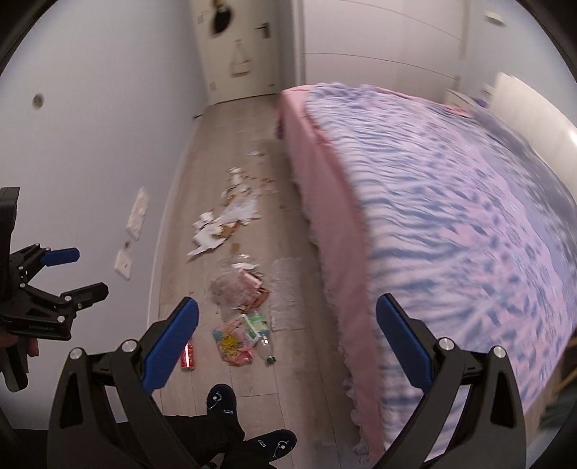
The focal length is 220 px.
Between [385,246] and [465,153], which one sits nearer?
[385,246]

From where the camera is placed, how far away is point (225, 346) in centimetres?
75.8

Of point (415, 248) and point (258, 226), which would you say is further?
point (258, 226)

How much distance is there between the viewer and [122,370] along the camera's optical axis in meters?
0.050

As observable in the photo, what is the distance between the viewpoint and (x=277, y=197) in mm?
1235

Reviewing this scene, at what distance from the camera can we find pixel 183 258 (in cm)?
102.9

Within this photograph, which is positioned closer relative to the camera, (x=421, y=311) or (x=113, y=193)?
(x=421, y=311)

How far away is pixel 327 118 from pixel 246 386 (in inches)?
41.77

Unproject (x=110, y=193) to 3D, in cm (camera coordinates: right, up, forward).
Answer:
(-69.7, 18.1, 65.5)

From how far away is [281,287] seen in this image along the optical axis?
0.915 m

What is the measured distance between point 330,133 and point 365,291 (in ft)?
1.684

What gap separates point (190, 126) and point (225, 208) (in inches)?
45.13

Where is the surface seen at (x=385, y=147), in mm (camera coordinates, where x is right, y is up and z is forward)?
(352, 325, 671)

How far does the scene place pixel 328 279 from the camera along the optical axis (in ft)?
2.674

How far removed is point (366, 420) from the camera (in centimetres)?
40.6

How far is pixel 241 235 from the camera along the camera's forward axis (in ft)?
3.586

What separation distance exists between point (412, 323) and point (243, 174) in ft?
4.673
